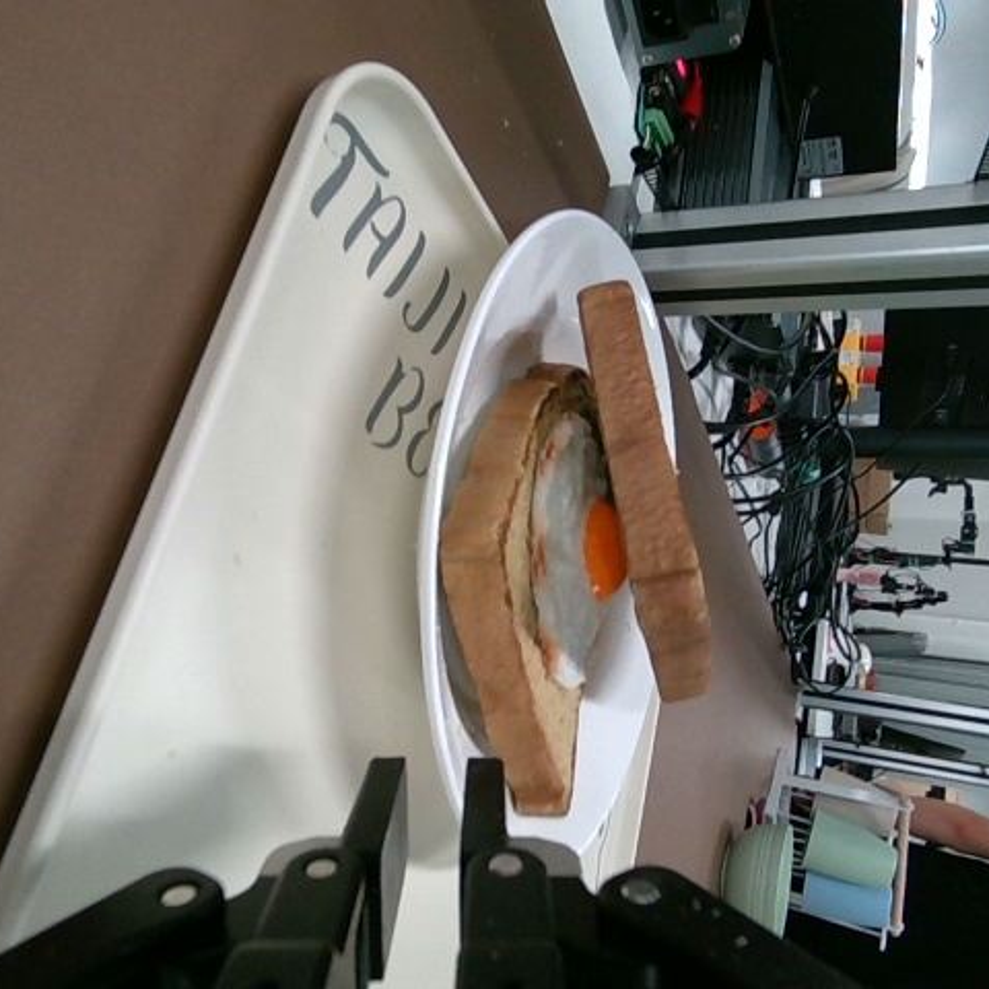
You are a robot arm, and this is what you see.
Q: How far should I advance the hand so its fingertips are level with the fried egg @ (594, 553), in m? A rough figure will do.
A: 0.10 m
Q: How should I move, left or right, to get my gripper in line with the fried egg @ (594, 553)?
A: right
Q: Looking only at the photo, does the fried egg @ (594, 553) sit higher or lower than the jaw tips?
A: higher
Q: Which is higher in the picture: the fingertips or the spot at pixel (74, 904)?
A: the fingertips
